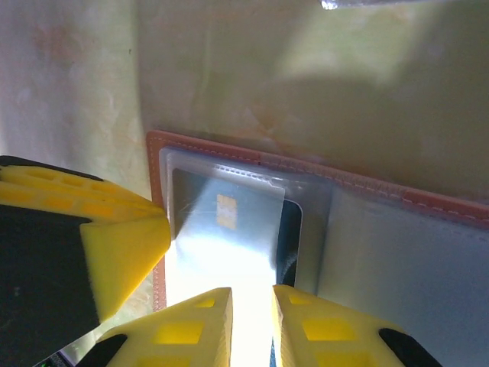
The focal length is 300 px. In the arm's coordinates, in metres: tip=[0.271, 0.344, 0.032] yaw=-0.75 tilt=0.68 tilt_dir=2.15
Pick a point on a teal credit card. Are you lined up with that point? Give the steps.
Teal credit card: at (222, 222)
Going straight down, the gripper lands at: (279, 277)
Gap right in the picture ≈ -0.024 m
Gap up in the picture ≈ 0.016 m
Picture right, in the arm's axes = (cos(yaw), sin(yaw)) = (cos(-0.75), sin(-0.75)) = (0.732, -0.682)
Picture up, in the arm's axes = (-sin(yaw), cos(yaw)) = (0.682, 0.732)
Move = gap right * picture right + gap up * picture up = -0.024 * (0.732, -0.682) + 0.016 * (0.682, 0.732) = (-0.007, 0.028) m
New position = tip + move = (0.271, 0.344) + (-0.007, 0.028) = (0.264, 0.372) m
Distance to move = sqrt((-0.007)^2 + 0.028^2) = 0.029 m
Lined up (within 0.02 m)? 0.029 >= 0.02, so no
